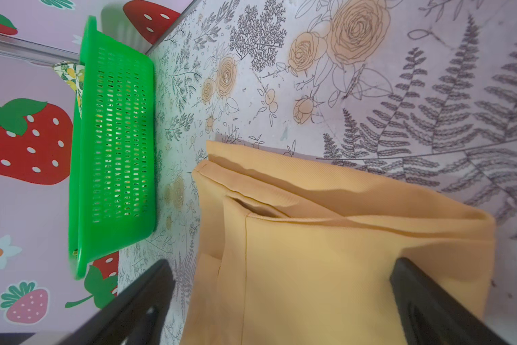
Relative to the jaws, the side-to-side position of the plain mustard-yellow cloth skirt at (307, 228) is 14 millimeters right.
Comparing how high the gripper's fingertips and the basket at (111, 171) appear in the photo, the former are lower.
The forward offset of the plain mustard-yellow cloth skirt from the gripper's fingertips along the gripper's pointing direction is 38 millimeters.
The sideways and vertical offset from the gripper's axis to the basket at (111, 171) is 249 millimeters left and 91 millimeters down.
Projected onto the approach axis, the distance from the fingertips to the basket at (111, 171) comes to 213 millimeters.
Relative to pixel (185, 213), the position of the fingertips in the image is lower.
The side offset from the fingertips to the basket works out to 249 millimeters left.
